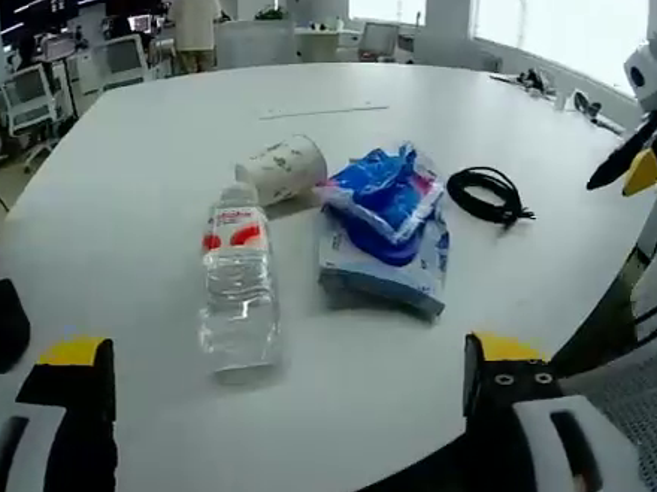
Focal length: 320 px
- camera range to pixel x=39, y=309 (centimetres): 19.5
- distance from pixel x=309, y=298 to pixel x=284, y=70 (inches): 37.0
